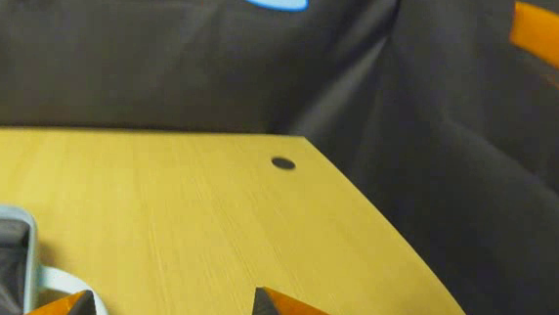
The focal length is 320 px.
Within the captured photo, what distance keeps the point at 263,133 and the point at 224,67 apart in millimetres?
216

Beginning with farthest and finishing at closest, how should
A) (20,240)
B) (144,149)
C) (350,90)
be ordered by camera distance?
(350,90) → (144,149) → (20,240)

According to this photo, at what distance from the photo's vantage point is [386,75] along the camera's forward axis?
742mm

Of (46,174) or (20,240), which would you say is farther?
(46,174)

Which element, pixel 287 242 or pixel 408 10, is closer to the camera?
pixel 287 242

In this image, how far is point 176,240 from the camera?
0.379 metres

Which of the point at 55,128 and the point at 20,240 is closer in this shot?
the point at 20,240

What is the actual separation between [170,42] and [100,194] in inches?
13.34

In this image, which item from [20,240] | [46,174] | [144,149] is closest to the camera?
[20,240]

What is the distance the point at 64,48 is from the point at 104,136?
0.218 metres

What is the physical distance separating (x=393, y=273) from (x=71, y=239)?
18.73 inches

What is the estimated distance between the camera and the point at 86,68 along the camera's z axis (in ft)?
1.542

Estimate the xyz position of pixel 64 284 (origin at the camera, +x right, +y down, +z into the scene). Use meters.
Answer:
(-0.192, 0.139, 0.219)

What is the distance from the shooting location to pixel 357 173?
0.824 metres

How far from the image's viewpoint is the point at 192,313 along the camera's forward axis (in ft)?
0.943

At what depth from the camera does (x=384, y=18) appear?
692 millimetres

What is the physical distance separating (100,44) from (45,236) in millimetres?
387

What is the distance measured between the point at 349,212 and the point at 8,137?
68.0cm

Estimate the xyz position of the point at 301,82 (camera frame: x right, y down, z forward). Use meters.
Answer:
(0.058, -0.194, 0.710)

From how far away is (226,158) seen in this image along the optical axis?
2.007ft

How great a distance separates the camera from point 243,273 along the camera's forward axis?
14.44 inches

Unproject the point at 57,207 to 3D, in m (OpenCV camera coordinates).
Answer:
(-0.300, 0.080, 0.344)

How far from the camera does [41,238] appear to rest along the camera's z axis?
0.290 meters
